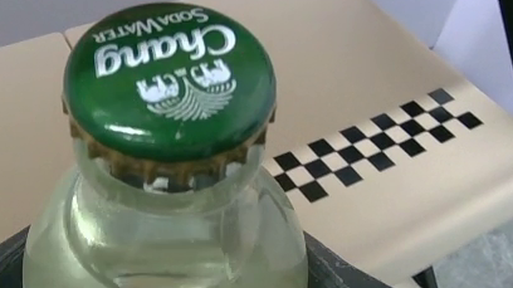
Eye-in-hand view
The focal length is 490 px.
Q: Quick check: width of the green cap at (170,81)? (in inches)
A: 1.0 inches
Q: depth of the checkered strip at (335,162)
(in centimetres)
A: 28.1 centimetres
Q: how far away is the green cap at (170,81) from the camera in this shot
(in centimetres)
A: 5.8 centimetres
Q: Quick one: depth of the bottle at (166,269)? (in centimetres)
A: 8.1 centimetres
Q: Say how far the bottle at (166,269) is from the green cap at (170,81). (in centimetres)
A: 3.5 centimetres
